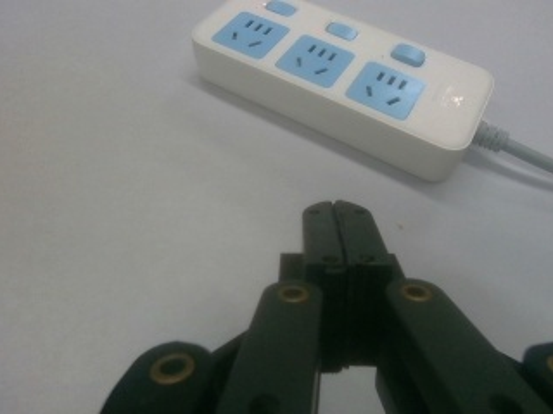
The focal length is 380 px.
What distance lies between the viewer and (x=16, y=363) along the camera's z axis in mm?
156

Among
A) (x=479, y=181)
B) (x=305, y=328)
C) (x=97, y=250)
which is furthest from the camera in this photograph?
(x=479, y=181)

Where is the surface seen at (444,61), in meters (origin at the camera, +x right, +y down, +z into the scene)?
(0.096, -0.083, 0.208)

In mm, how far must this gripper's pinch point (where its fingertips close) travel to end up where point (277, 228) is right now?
76

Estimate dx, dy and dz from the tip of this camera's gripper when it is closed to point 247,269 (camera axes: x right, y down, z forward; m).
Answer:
(-0.029, 0.023, 0.064)

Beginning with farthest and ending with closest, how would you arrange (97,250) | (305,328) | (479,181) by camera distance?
(479,181), (97,250), (305,328)

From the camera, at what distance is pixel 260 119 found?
8.77 inches

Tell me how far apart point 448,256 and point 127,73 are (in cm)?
21.7

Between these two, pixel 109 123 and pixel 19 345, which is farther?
pixel 109 123

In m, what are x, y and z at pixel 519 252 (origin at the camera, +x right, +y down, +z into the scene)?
(0.122, 0.023, 0.180)

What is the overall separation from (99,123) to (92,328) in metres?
0.117

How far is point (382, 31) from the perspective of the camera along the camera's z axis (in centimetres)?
22.0

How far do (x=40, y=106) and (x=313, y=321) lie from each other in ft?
0.755

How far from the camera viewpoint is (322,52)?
20.9cm

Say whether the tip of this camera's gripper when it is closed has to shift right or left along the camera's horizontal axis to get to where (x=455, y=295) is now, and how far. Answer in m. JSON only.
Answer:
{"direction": "right", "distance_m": 0.067}

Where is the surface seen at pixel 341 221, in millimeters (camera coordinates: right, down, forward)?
(18, 4, 105)

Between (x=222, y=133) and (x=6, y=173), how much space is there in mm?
112

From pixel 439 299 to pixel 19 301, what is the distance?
174mm

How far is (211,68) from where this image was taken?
0.733ft

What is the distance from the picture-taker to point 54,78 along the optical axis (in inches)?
9.36

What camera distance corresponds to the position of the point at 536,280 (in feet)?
0.566

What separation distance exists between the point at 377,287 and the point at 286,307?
24 millimetres

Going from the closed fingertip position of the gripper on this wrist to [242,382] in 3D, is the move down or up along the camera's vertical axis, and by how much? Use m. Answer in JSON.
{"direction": "down", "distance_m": 0.018}

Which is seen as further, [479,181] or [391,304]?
[479,181]

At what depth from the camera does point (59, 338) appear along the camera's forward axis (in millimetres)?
160

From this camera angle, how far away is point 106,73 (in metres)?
0.241

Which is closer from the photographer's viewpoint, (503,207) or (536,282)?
(536,282)
